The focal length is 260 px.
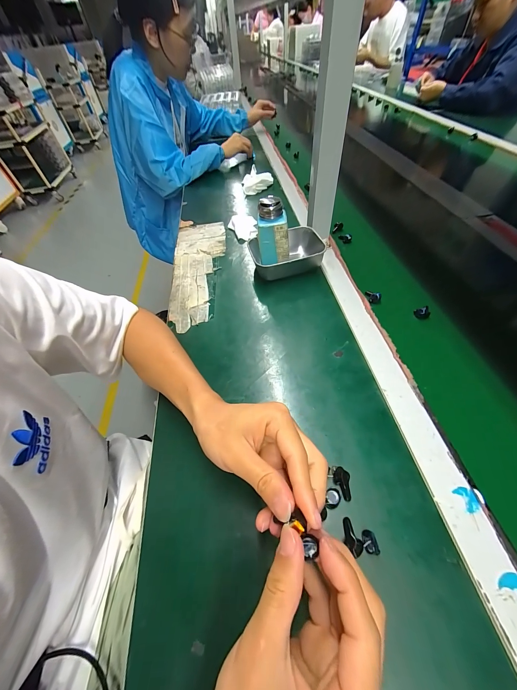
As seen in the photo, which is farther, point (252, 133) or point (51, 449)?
point (252, 133)

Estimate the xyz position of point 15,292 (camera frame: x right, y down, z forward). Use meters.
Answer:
(-0.216, -0.047, 0.227)

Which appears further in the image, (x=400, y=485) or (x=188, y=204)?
(x=188, y=204)

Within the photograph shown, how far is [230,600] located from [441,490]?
0.754 ft

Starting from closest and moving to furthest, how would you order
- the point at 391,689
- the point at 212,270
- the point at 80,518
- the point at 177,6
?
the point at 391,689 < the point at 80,518 < the point at 212,270 < the point at 177,6

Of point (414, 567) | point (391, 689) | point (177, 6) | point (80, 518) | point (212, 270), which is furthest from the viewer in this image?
point (177, 6)

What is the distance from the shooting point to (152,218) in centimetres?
101.4

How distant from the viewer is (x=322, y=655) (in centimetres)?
15.1

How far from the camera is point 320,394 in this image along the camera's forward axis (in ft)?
1.106

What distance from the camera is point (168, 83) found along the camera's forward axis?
0.870 metres

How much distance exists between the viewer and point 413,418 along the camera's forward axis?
0.305 metres

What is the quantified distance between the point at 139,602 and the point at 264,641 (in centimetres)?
18.0

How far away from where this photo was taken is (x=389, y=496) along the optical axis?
0.261 meters

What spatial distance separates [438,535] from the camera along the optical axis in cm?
23.9

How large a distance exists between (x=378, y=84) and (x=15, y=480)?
2637 millimetres

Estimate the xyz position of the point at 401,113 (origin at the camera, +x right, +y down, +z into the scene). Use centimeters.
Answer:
(68.9, -111.7, 123.1)

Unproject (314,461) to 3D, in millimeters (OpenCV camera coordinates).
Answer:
(46, 95, 209)

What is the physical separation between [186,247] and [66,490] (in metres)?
0.509

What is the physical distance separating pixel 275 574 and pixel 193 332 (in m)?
0.342

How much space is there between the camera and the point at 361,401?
1.062 ft

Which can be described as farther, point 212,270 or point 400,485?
point 212,270

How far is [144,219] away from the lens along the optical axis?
1012 mm

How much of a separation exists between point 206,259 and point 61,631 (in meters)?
0.604
